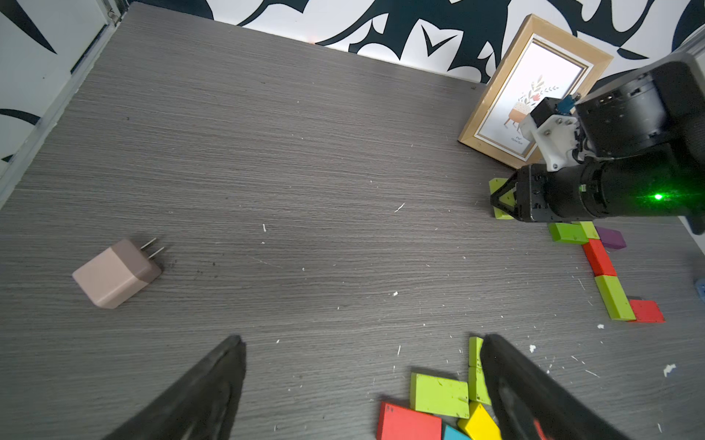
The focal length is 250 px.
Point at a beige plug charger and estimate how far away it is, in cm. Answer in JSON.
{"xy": [121, 271], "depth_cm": 21.9}
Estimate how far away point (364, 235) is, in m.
0.32
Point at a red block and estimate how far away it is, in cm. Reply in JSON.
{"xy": [405, 424], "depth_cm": 23.2}
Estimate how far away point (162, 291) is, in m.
0.24
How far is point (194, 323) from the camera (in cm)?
23.6
